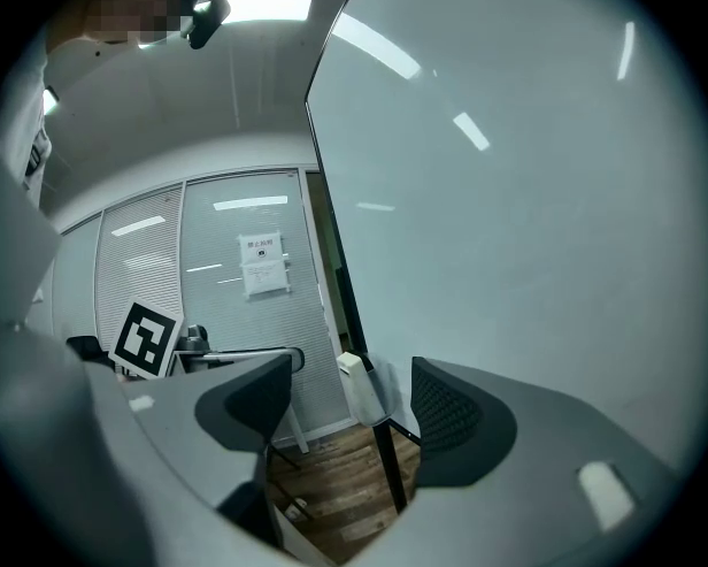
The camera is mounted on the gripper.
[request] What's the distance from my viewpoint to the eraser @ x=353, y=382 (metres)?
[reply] 0.230m.
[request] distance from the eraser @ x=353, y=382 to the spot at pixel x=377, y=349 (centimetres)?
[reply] Around 7.5cm, point to point.
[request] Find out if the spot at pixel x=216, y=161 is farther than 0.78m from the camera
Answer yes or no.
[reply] Yes
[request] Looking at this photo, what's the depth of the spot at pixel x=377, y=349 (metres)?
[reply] The depth is 0.286m.
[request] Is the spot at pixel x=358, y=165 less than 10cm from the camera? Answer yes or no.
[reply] No
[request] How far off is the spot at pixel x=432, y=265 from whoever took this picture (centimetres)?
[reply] It's 16.5cm away.
